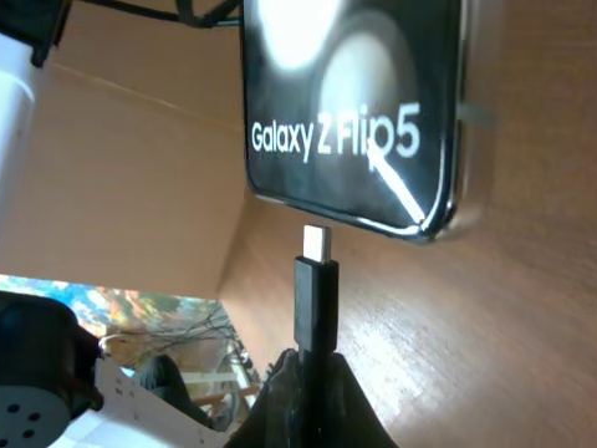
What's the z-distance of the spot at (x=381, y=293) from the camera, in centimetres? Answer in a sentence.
From the viewpoint of this photo, the spot at (x=381, y=293) is 48.5 cm away.
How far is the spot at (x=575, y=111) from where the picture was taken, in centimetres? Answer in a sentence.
From the viewpoint of this photo, the spot at (x=575, y=111) is 32.4 cm away.
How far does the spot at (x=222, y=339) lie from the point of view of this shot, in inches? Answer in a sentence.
The spot at (x=222, y=339) has a depth from the camera of 101.6 in.
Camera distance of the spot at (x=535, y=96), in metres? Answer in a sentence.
The spot at (x=535, y=96) lies at roughly 0.358 m from the camera.
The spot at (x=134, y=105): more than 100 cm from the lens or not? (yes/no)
No.
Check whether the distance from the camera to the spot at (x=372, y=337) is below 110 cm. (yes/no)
Yes.
